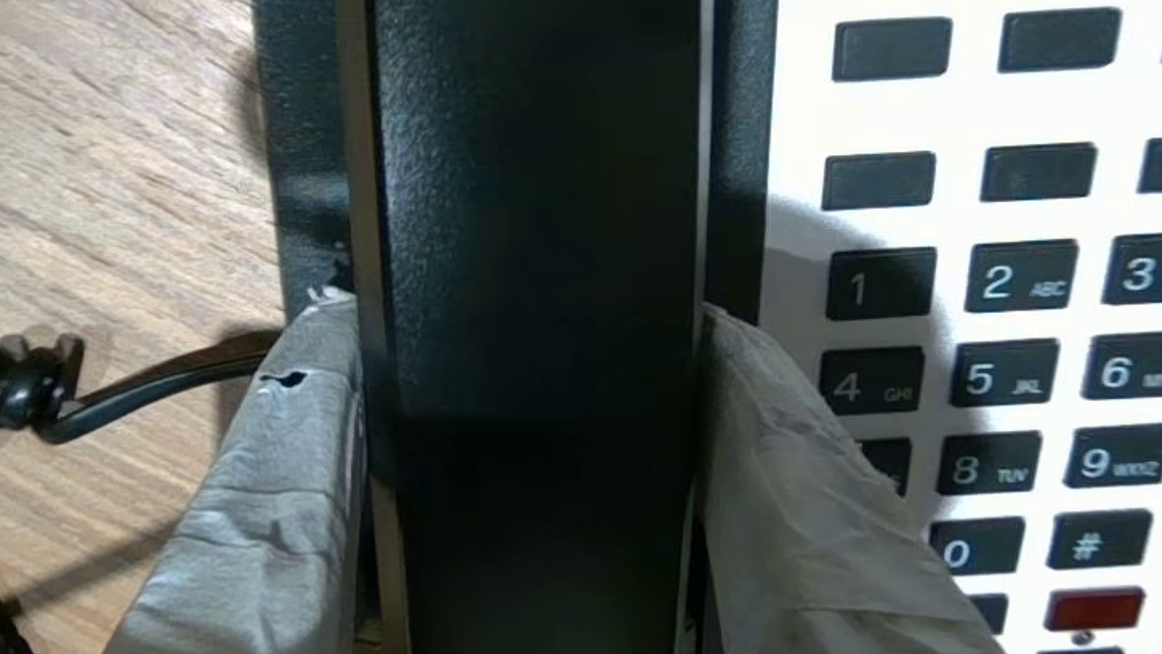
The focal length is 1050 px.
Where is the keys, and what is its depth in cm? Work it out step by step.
Position in the image: (1018, 276)
Endpoints: (969, 279), (1073, 273)
Span in the image = √((1073 − 969)² + (279 − 273)²) = 104 px
Real span ≈ 1.5 cm
Distance = focal length × real span / span in the image = 1050 × 1.5 / 104 = 15.1 cm
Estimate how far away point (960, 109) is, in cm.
14.8
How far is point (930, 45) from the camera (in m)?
0.145
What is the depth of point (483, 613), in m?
0.095
